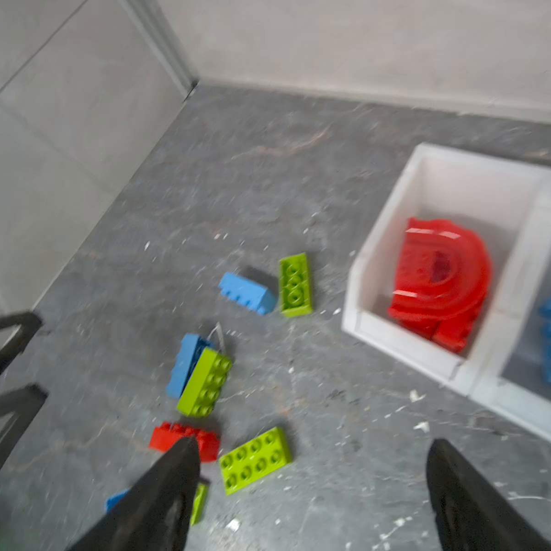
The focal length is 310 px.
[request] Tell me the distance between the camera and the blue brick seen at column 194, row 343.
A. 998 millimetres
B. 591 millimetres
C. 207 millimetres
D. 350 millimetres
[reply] D
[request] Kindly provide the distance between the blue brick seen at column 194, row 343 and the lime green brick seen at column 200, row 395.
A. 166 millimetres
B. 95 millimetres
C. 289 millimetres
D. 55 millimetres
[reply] D
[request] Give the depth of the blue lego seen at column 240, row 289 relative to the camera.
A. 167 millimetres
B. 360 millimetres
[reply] B
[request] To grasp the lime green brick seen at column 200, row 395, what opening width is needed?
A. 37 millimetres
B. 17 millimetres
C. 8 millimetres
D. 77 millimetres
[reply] A
